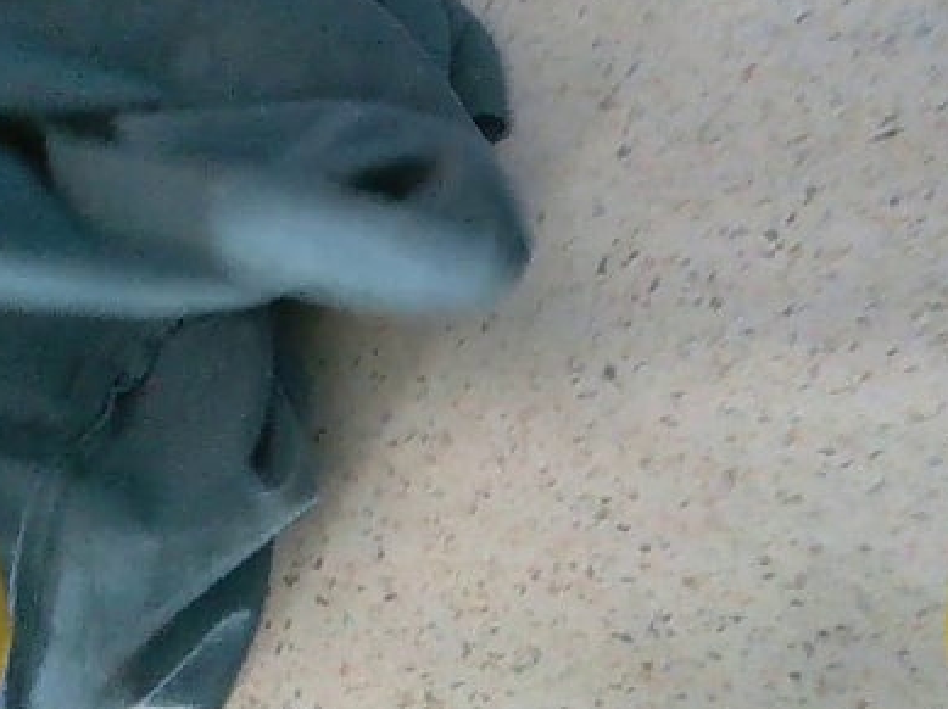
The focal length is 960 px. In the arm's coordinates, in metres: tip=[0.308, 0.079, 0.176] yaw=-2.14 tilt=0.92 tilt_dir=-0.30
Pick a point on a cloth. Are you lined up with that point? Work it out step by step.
Cloth: at (30, 132)
Where the gripper would land if lowered straight down: (691, 624)
Error right in the image ≈ -0.127 m
Error up in the image ≈ 0.106 m
Image right, in the arm's axes = (cos(yaw), sin(yaw)) = (cos(-2.14), sin(-2.14)) = (-0.539, -0.842)
Image up, in the arm's axes = (-sin(yaw), cos(yaw)) = (0.842, -0.539)
Move = error right × image right + error up × image up = -0.127 × (-0.539, -0.842) + 0.106 × (0.842, -0.539) = (0.158, 0.050) m
Goal = tip + move = (0.308, 0.079) + (0.158, 0.050) = (0.466, 0.129) m
Length of the move = √(0.158² + 0.050²) = 0.166 m
Lined up (within 0.02 m)? 0.166 ≥ 0.02, so no
